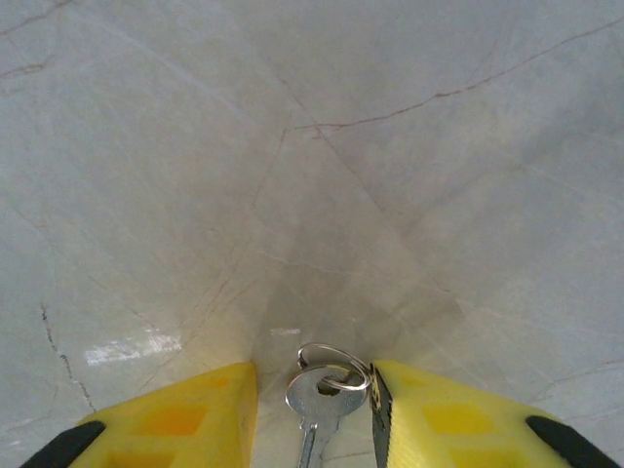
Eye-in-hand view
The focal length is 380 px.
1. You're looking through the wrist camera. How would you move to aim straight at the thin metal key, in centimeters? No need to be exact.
Right: 0 cm, down: 1 cm.
